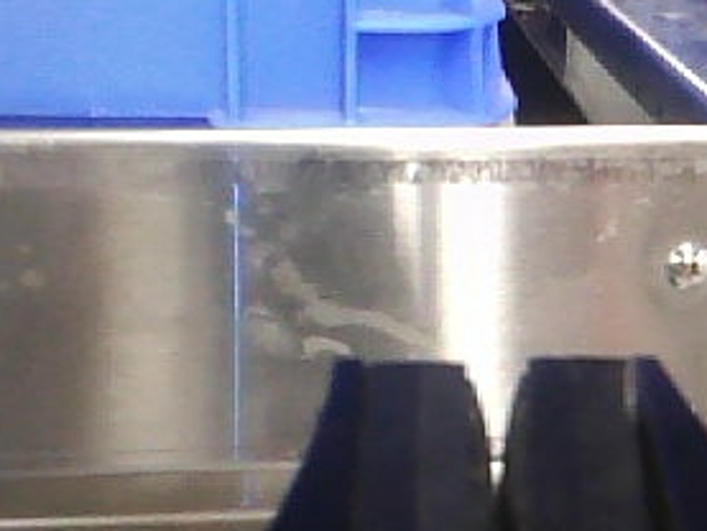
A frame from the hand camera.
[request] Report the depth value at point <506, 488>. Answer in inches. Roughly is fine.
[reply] Point <506, 488> appears at a camera distance of 4 in.
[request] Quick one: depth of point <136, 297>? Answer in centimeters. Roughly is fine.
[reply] The camera is separated from point <136, 297> by 25 cm.
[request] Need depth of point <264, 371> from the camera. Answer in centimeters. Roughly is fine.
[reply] Relative to the camera, point <264, 371> sits at a depth of 25 cm.
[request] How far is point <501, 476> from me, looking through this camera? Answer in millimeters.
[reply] The distance between the lens and point <501, 476> is 98 mm.
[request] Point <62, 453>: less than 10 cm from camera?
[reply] Nope.
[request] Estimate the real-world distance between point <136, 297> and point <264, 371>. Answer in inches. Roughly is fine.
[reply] The 3D distance between point <136, 297> and point <264, 371> comes to 1 in.
